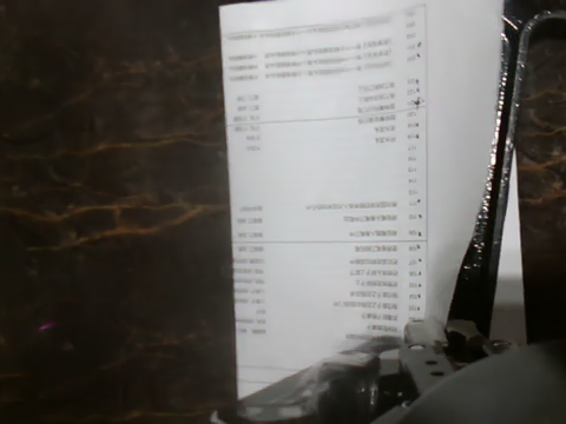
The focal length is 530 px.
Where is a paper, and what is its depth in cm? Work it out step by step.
Location: (360, 77)
Endpoints: (231, 200), (483, 188)
Size in the image = √((483 − 231)² + (200 − 188)²) = 252 px
Real size ≈ 12.9 cm
Distance from the camera = focal length × real size ÷ size in the image = 530 × 12.9 ÷ 252 = 27.1 cm
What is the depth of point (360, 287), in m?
0.269
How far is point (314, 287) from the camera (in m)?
0.274
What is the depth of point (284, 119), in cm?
27.6
